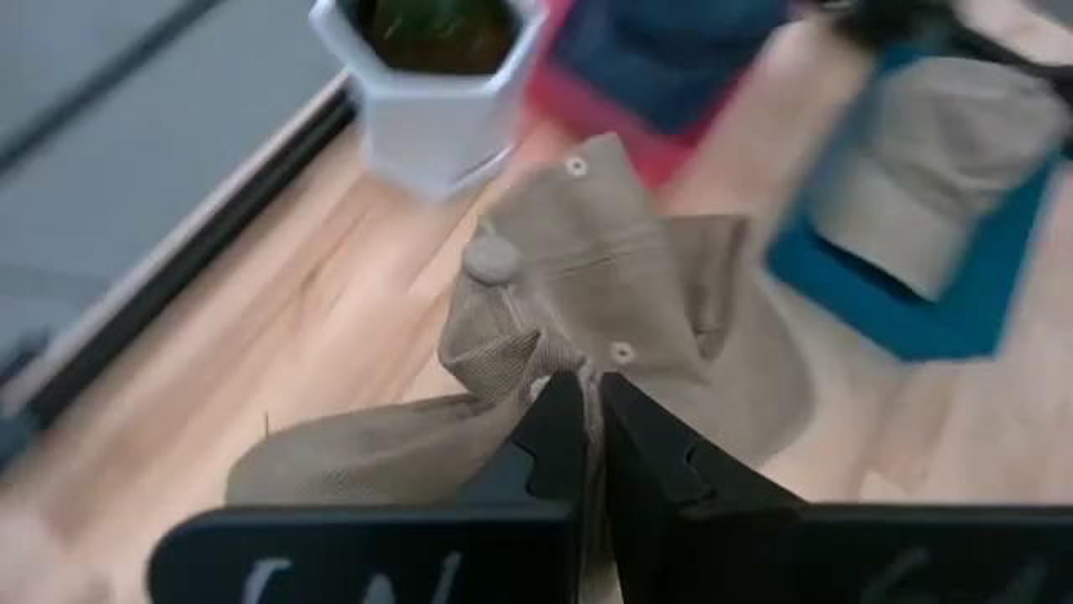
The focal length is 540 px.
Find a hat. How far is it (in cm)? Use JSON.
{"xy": [966, 128], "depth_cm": 43.3}
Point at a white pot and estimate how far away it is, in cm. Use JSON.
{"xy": [438, 118], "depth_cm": 36.0}
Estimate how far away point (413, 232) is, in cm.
45.5
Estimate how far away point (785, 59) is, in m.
0.571
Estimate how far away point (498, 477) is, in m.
0.065
